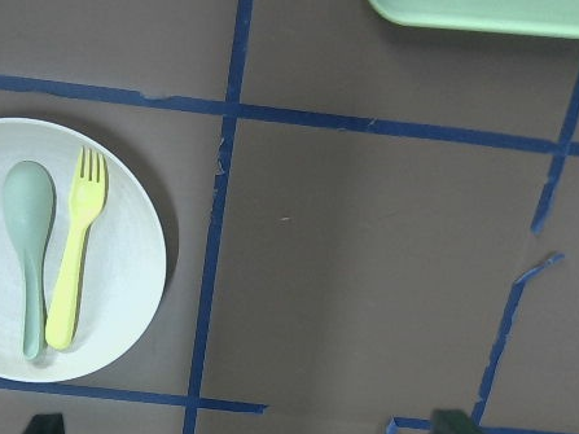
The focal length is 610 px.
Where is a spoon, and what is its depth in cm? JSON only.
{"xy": [29, 196], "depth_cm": 43.4}
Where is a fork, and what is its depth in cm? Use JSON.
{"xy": [86, 201], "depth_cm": 43.6}
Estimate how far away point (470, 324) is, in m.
0.479
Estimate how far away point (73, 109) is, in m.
0.426
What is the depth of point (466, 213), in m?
0.448
